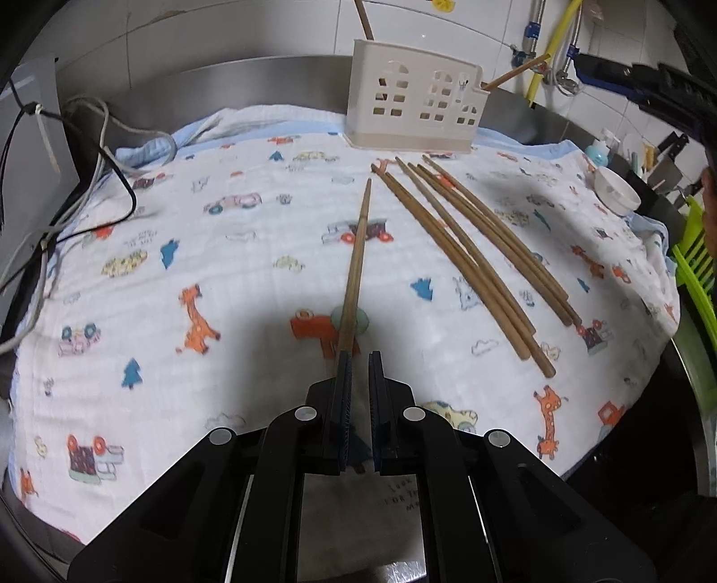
Euclidean distance the surface at 511,296 to the surface at 534,283: 0.04 m
the surface at 200,104 camera depth: 0.28 m
line length the surface at 200,104 to the surface at 301,114: 0.16 m
the surface at 511,296 depth from viewpoint: 0.18 m
distant one of the surface at 534,283, the surface at 577,386: the surface at 534,283
the surface at 476,428 distance to camera: 0.12 m
the surface at 239,254 z-depth: 0.18 m
the surface at 301,114 distance to camera: 0.34 m
